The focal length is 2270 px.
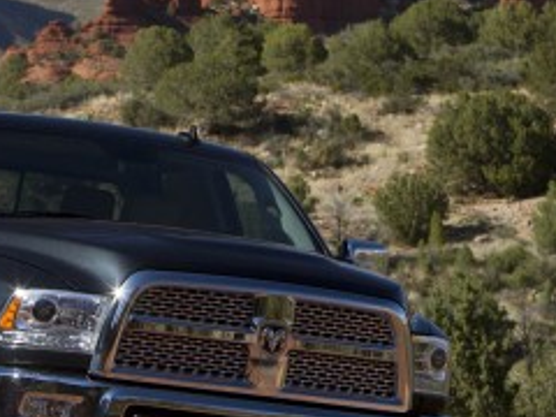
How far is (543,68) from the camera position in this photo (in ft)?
194

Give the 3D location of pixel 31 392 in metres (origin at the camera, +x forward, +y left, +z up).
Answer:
(8.63, 0.94, -0.70)

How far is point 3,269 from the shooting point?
29.8 feet

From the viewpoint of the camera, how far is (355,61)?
64.4 meters

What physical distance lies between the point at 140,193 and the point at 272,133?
49781 mm

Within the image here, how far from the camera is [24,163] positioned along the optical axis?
33.3 feet

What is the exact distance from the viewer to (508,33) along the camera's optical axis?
236ft

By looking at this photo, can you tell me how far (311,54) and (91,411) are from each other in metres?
62.6

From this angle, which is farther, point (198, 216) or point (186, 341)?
point (198, 216)

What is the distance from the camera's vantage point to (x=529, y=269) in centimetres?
4617

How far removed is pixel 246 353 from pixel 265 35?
7118 centimetres

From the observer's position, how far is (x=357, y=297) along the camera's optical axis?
30.0 ft

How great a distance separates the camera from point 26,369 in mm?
8702

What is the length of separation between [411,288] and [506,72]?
1788 centimetres

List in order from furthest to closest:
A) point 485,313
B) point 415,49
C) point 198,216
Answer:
point 415,49 → point 485,313 → point 198,216

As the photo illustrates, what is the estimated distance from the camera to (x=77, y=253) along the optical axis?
8.96 meters

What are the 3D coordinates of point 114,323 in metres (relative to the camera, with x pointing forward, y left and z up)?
(8.63, 0.62, -0.44)

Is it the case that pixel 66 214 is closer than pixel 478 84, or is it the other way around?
pixel 66 214

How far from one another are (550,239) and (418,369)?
1505 inches

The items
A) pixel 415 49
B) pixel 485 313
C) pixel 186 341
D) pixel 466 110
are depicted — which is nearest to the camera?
pixel 186 341

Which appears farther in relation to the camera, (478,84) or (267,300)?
(478,84)

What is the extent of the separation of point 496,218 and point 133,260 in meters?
43.2

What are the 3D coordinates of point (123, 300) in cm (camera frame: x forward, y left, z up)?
(863, 59, -35)
